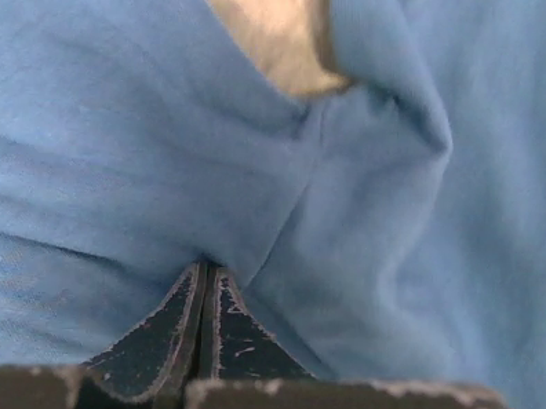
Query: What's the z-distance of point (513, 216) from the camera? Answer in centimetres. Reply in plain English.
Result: The depth of point (513, 216) is 15.8 centimetres.
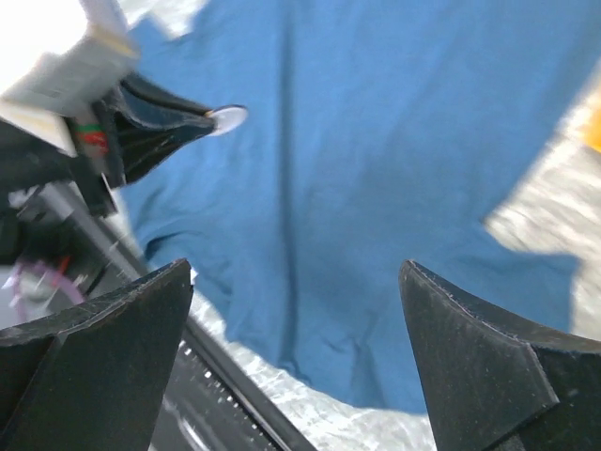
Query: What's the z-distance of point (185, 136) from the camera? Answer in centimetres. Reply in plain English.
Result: The depth of point (185, 136) is 25.9 centimetres.
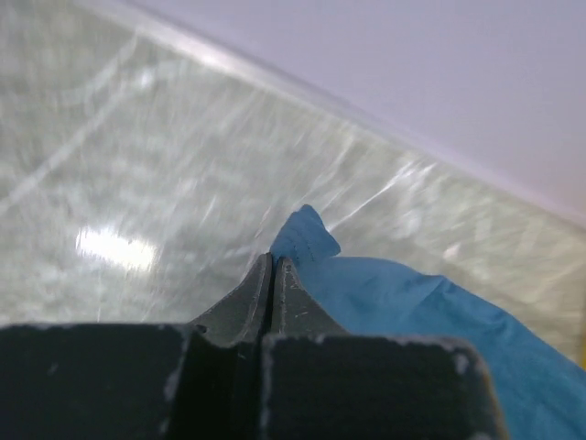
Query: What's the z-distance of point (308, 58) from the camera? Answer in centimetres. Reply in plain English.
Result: The depth of point (308, 58) is 32.1 centimetres.
